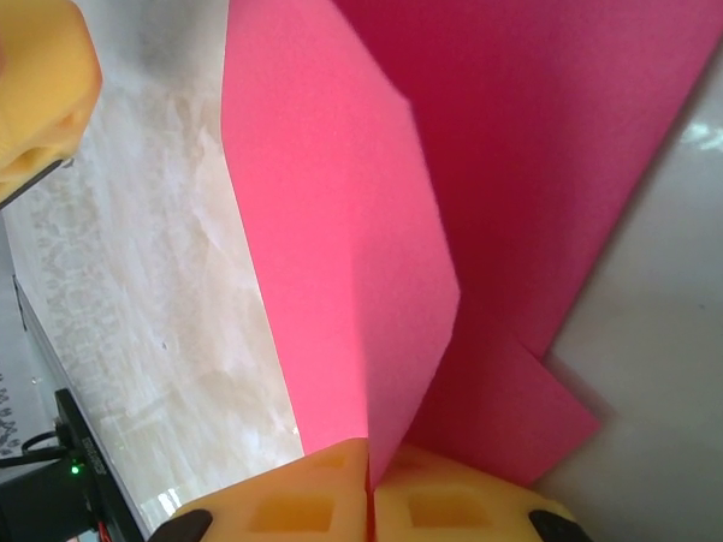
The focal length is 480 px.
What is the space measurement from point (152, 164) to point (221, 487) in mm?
122

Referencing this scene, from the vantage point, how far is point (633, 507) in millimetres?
60

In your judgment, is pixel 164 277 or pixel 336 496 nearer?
pixel 336 496

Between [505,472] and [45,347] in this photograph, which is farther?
[45,347]

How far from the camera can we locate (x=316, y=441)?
11.4 centimetres

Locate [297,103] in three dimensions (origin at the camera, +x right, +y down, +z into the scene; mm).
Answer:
(-12, -32, 93)

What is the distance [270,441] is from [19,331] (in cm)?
60.3

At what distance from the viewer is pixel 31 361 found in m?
0.607

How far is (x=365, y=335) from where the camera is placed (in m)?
0.092

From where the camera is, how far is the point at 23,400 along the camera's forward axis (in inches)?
24.54

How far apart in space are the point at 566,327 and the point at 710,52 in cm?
3.4

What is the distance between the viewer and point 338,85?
8.3cm

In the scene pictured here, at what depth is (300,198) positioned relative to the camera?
0.099 m

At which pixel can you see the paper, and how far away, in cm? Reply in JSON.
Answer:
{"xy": [345, 228], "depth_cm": 9.0}

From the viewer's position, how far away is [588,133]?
5.4 cm

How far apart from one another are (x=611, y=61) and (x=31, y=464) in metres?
0.440

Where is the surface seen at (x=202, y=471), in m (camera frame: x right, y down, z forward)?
(-0.066, 0.083, 0.193)

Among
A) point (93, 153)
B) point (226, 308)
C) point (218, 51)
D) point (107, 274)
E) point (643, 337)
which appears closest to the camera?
point (643, 337)
